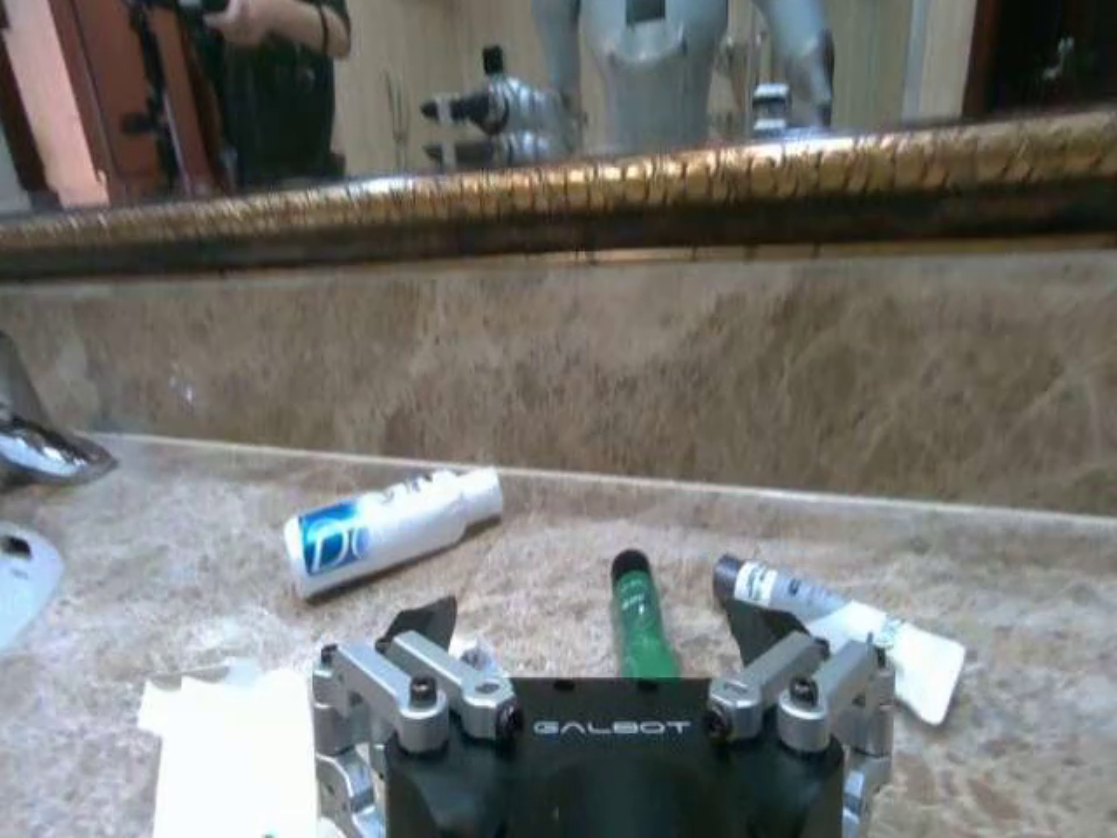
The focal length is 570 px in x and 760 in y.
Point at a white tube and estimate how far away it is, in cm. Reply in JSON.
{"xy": [342, 542], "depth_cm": 35.2}
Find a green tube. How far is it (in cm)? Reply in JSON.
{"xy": [637, 624], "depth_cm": 27.8}
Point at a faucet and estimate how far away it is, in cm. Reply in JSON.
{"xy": [41, 453], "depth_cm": 52.7}
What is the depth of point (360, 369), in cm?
48.1
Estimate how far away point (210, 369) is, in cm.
53.8
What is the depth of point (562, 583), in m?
0.346
